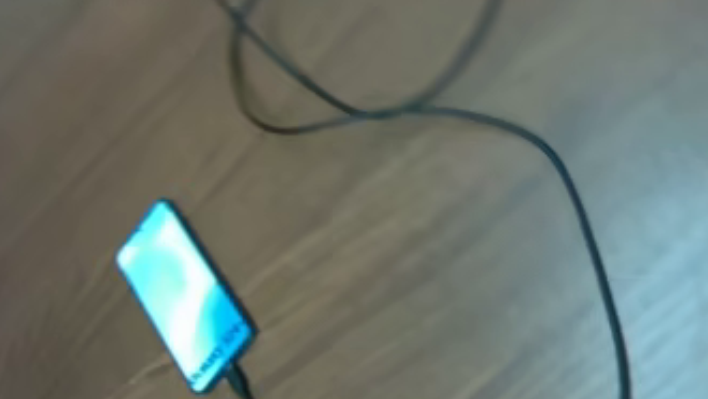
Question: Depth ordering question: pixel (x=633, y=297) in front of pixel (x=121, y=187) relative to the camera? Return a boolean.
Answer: true

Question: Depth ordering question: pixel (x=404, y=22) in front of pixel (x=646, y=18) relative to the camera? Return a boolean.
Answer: false

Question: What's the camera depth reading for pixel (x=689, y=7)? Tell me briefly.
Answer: It's about 15.8 inches away.

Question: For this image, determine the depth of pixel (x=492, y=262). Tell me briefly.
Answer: The camera is 17.4 inches from pixel (x=492, y=262).

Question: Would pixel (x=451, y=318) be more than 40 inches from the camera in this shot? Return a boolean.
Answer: false

